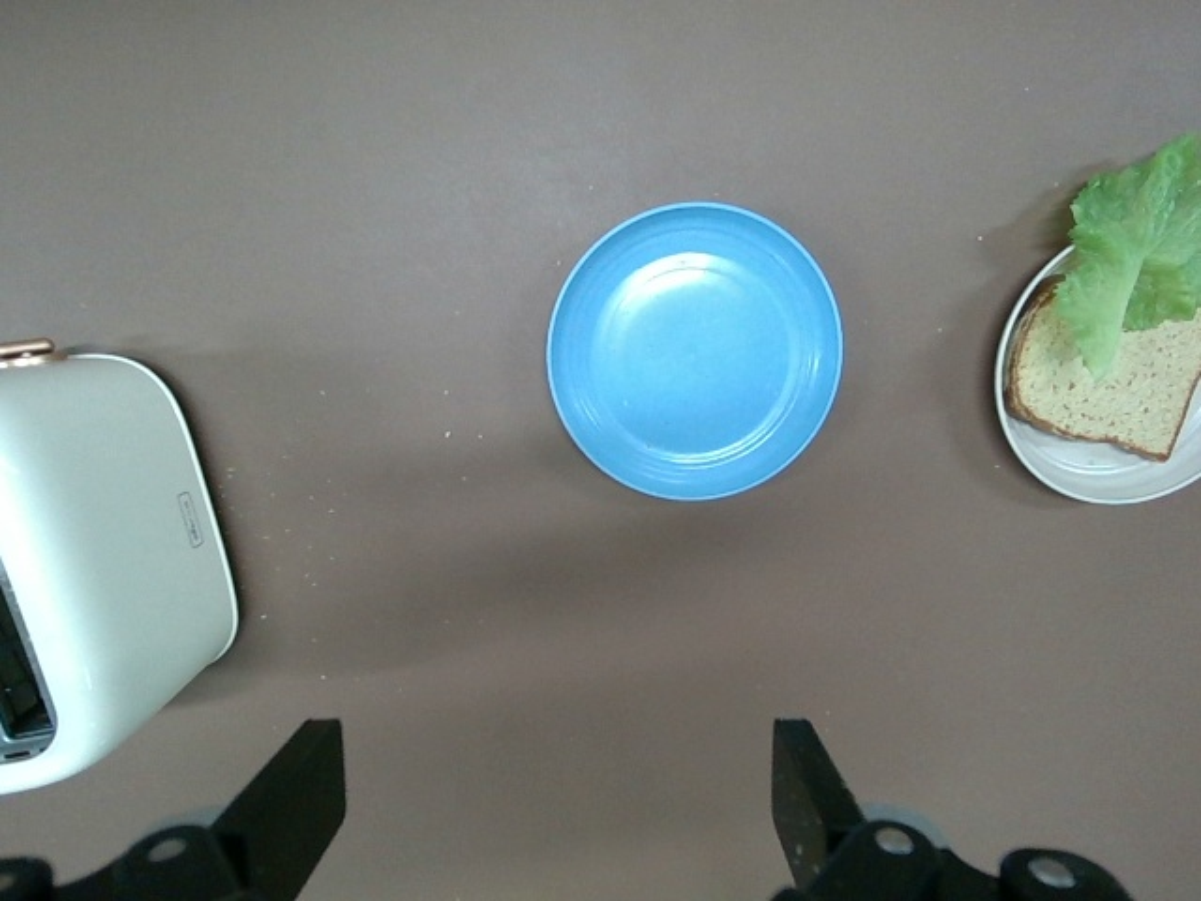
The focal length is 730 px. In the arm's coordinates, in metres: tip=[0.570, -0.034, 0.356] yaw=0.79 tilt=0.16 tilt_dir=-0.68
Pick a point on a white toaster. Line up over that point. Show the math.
White toaster: pixel (119, 609)
Going straight down, the gripper lands at: (582, 427)
Error right in the picture ≈ -0.257 m
Error up in the picture ≈ -0.072 m
Picture right, in the arm's axes = (cos(yaw), sin(yaw)) = (cos(0.79), sin(0.79)) = (0.704, 0.710)
Picture up, in the arm's axes = (-sin(yaw), cos(yaw)) = (-0.710, 0.704)
Move = error right · picture right + error up · picture up = -0.257 · (0.704, 0.710) + (-0.072) · (-0.710, 0.704) = (-0.130, -0.233) m
New position = tip + move = (0.570, -0.034) + (-0.130, -0.233) = (0.440, -0.267) m
Distance to move = √((-0.130)² + (-0.233)²) = 0.267 m
Lined up before moving (within 0.02 m)? 0.267 ≥ 0.02, so no
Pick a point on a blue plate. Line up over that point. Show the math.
Blue plate: pixel (695, 346)
Going straight down, the gripper lands at: (582, 427)
Error right in the picture ≈ 0.079 m
Error up in the picture ≈ 0.052 m
Picture right, in the arm's axes = (cos(yaw), sin(yaw)) = (cos(0.79), sin(0.79)) = (0.704, 0.710)
Picture up, in the arm's axes = (-sin(yaw), cos(yaw)) = (-0.710, 0.704)
Move = error right · picture right + error up · picture up = 0.079 · (0.704, 0.710) + 0.052 · (-0.710, 0.704) = (0.019, 0.093) m
New position = tip + move = (0.570, -0.034) + (0.019, 0.093) = (0.589, 0.059) m
Distance to move = √(0.019² + 0.093²) = 0.095 m
Lined up before moving (within 0.02 m)? 0.095 ≥ 0.02, so no
